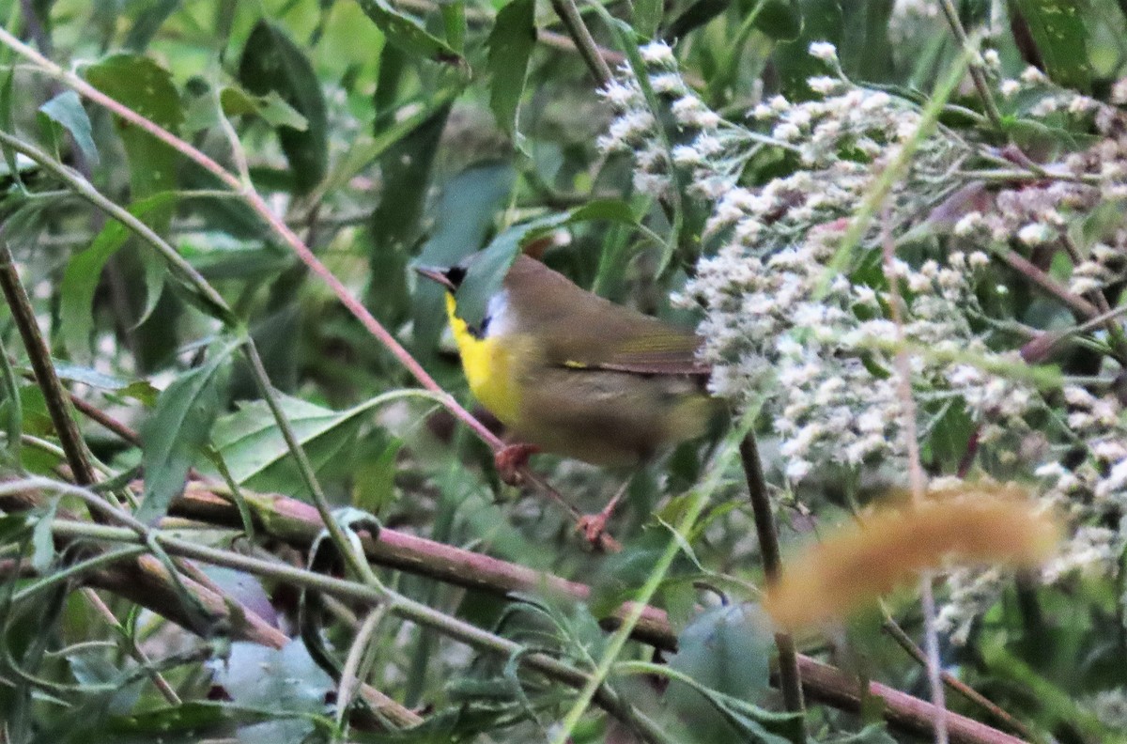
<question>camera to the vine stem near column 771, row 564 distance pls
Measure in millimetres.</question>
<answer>about 563 mm</answer>
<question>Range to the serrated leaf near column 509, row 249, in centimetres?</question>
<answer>about 57.8 cm</answer>
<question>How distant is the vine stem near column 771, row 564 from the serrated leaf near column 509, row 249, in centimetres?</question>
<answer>about 11.1 cm</answer>
